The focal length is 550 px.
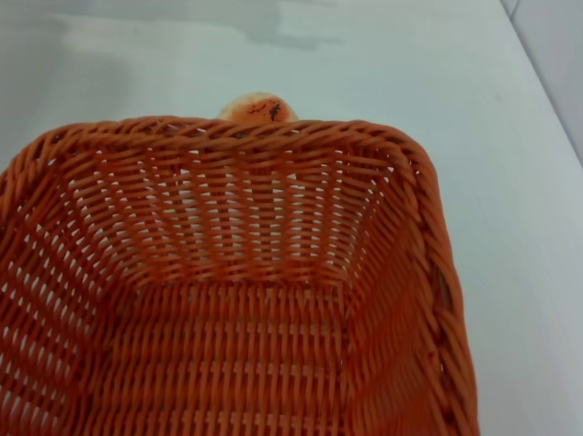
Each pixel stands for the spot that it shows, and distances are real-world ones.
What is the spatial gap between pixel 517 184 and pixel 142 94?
299mm

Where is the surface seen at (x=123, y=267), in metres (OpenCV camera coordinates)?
(-0.095, 0.028, 0.318)

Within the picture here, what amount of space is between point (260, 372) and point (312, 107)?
236 mm

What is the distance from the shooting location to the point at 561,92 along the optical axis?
465 mm

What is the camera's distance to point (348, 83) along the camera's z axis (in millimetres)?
481

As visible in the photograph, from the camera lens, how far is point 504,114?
0.470 meters

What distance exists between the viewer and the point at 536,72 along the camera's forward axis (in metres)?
0.505

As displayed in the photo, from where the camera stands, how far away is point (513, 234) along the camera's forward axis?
387mm

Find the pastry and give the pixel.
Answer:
(258, 108)

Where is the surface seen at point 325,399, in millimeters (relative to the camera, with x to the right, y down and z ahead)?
(17, 94, 289)

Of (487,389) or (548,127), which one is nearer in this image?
(487,389)

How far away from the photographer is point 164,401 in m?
0.286

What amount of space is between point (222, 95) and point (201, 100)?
18 millimetres

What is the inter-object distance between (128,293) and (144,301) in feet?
0.036

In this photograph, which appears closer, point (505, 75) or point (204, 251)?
point (204, 251)

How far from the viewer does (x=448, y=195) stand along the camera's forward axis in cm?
40.5

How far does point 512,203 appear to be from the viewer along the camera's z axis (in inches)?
16.01
